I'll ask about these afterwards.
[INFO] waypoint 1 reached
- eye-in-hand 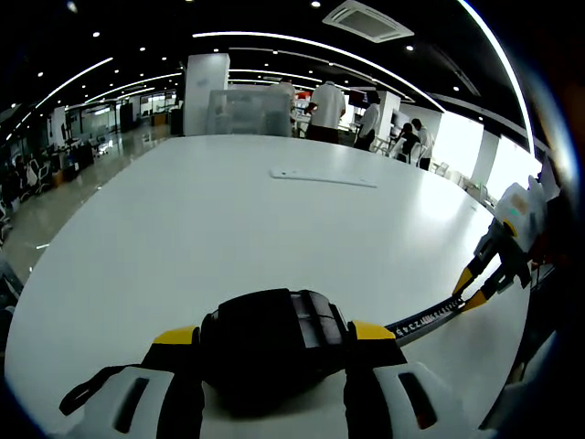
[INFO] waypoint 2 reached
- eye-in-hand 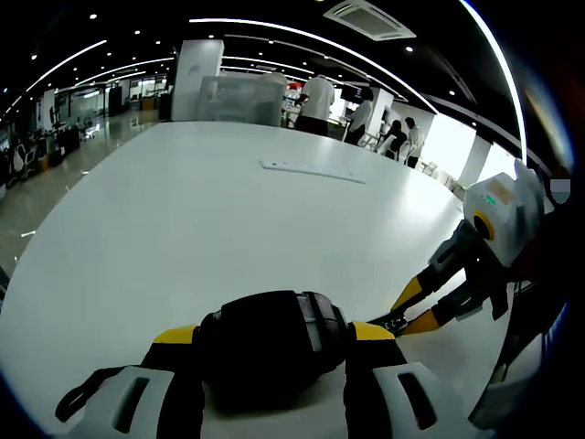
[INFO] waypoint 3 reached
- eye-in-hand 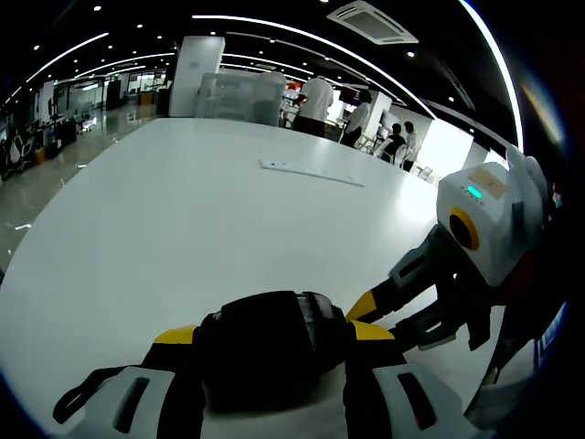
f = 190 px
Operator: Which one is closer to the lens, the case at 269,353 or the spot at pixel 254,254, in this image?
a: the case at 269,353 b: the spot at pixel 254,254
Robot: a
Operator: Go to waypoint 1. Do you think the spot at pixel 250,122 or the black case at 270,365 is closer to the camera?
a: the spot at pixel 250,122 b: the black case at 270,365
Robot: b
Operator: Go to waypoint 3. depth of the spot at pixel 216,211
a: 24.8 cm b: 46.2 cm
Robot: a
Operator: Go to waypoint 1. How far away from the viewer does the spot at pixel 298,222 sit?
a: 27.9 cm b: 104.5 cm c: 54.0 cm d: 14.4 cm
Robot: a
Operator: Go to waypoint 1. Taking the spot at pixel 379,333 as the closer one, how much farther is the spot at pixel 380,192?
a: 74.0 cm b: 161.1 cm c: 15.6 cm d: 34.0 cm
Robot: d
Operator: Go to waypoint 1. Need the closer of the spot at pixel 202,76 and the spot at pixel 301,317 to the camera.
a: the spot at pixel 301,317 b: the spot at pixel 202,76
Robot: a
